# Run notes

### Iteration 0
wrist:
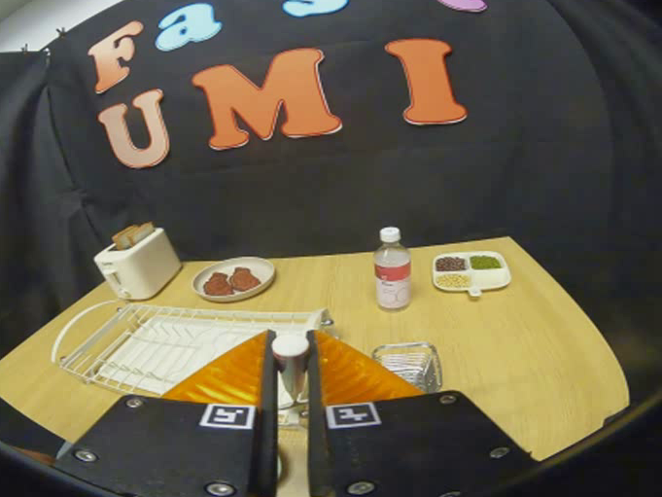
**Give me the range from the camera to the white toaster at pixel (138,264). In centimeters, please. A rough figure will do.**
The white toaster at pixel (138,264) lies at roughly 66 centimeters from the camera.

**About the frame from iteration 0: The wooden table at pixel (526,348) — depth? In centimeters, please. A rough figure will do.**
The range from the camera to the wooden table at pixel (526,348) is 39 centimeters.


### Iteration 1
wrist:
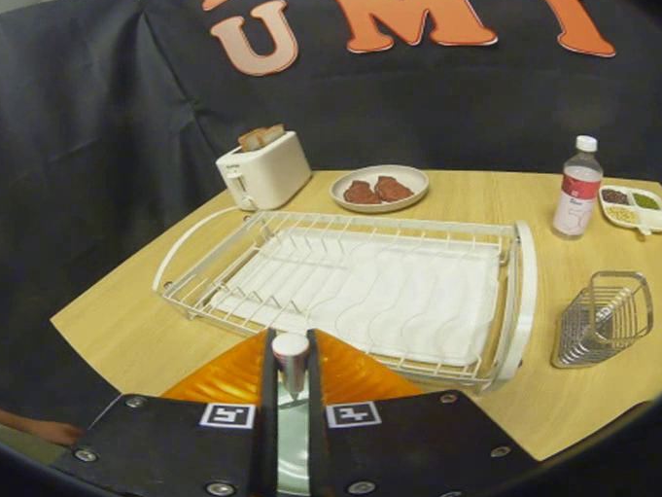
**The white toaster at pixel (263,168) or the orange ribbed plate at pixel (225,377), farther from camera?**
Of the white toaster at pixel (263,168) and the orange ribbed plate at pixel (225,377), the one farther from the camera is the white toaster.

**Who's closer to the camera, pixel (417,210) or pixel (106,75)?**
In the depth comparison of pixel (417,210) and pixel (106,75), the closer one is pixel (417,210).

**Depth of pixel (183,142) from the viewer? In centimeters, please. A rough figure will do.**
Pixel (183,142) lies at roughly 100 centimeters from the camera.

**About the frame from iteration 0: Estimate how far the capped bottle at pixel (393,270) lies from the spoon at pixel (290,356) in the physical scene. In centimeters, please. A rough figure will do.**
The spoon at pixel (290,356) and the capped bottle at pixel (393,270) are 40 centimeters apart.

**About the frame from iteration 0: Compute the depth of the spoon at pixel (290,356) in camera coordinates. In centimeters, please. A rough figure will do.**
The distance between the lens and the spoon at pixel (290,356) is 12 centimeters.

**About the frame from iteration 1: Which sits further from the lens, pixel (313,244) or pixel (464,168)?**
Of the two, pixel (464,168) and pixel (313,244), the farther is pixel (464,168).

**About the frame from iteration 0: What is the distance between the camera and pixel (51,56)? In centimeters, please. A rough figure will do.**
The camera sees pixel (51,56) at a depth of 64 centimeters.

